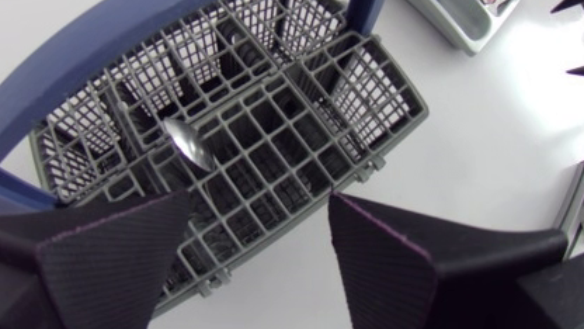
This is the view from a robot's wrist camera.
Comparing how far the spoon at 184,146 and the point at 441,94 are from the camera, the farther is the point at 441,94.
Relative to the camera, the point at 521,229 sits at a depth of 0.303 metres.
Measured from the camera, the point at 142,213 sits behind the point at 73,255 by 0.030 metres.
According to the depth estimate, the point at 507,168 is 0.319 metres from the camera.
